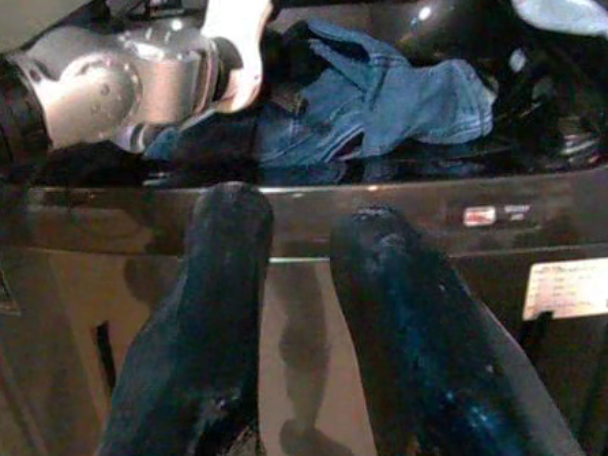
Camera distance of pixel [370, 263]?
Estimated at 8.2 centimetres.
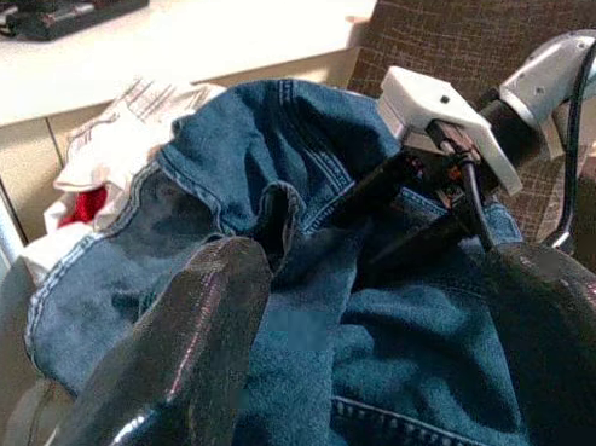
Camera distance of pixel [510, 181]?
Estimated at 27.7 centimetres.
